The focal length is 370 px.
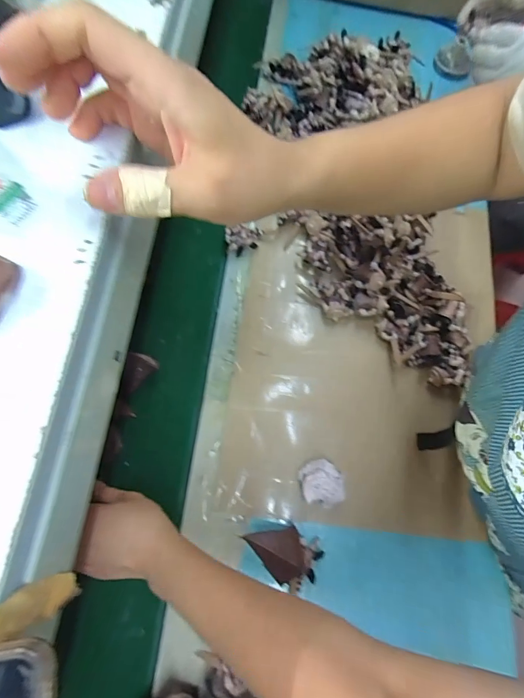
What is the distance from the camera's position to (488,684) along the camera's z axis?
0.207 meters

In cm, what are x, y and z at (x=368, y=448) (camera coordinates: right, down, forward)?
(15.3, 14.3, 51.8)

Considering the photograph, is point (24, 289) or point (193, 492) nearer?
point (24, 289)

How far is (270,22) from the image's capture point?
783mm

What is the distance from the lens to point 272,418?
53.1 cm

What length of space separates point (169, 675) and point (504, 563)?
428 millimetres

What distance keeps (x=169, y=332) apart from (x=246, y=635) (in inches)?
15.78

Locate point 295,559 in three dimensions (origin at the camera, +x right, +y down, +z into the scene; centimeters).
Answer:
(4.0, 24.6, 42.5)

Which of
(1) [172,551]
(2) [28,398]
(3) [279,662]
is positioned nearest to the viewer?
(2) [28,398]

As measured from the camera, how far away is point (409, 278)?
57.4 centimetres

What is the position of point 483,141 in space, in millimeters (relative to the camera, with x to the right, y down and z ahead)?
(169, -157, 278)

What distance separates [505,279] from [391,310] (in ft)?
4.148

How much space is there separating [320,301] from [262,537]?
347mm

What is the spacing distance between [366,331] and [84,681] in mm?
556

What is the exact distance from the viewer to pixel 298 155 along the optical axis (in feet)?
0.704

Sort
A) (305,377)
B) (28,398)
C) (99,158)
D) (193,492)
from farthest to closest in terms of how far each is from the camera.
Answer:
(305,377) > (193,492) > (99,158) > (28,398)

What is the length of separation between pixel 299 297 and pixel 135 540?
404mm

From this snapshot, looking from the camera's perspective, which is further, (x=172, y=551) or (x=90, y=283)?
(x=172, y=551)

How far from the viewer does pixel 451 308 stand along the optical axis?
0.545 meters

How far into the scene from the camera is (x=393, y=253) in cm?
55.5

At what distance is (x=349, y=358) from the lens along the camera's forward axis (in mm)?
560

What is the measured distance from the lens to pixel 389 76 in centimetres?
56.0
